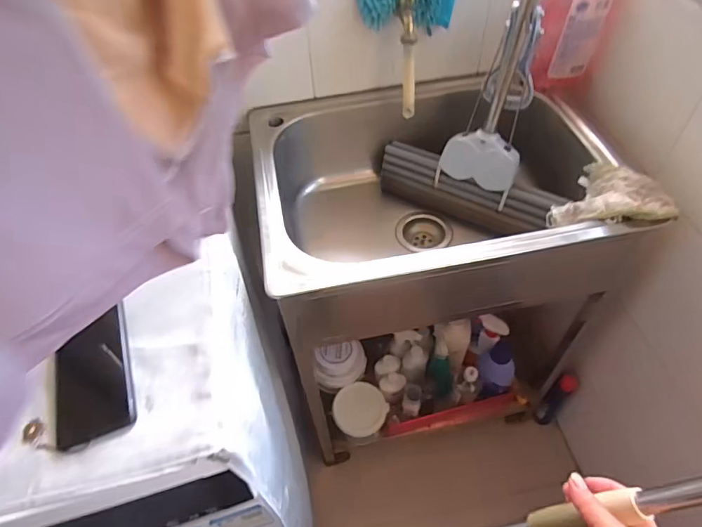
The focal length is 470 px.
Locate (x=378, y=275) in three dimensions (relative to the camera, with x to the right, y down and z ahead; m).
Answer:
(0.040, 0.018, 0.675)

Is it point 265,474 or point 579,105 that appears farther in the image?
point 579,105

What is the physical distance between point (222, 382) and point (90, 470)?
0.453 feet

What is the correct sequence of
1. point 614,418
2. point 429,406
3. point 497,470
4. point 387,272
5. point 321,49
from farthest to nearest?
point 497,470, point 429,406, point 614,418, point 321,49, point 387,272

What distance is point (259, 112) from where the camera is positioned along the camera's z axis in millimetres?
865

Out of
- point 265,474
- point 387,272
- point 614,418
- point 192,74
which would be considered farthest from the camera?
point 614,418

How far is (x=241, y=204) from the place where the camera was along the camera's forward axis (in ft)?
2.79

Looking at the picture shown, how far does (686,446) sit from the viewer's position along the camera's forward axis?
2.644ft

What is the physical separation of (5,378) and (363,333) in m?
0.93

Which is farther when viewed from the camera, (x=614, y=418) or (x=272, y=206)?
(x=614, y=418)

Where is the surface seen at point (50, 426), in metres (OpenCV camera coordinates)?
(-0.297, 0.161, 0.464)

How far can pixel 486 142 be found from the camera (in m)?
0.82

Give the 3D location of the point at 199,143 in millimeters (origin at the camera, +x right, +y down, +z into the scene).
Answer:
(-77, -61, 239)

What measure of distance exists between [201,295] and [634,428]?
876mm

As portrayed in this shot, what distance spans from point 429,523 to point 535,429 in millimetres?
380

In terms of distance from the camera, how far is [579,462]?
3.783 feet

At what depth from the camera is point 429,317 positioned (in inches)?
42.15

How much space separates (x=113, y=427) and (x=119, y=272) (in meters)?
0.32

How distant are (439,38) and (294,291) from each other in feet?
1.84

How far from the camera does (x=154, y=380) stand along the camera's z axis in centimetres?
49.3

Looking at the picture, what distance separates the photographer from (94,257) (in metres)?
0.19

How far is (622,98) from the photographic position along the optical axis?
0.81 m

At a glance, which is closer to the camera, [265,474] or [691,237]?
[265,474]
